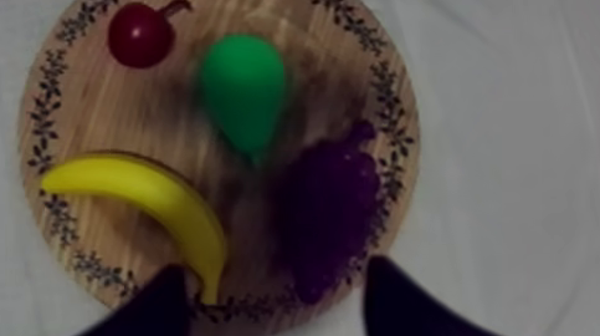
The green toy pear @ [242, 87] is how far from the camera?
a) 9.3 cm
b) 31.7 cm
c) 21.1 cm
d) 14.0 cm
b
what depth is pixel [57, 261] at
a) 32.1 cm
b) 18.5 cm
a
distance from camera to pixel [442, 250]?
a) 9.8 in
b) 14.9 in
b
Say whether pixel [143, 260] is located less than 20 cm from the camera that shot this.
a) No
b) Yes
a
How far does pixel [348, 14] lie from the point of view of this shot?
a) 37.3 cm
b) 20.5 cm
a
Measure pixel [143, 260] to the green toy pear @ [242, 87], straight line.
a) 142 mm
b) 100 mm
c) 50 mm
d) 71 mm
a
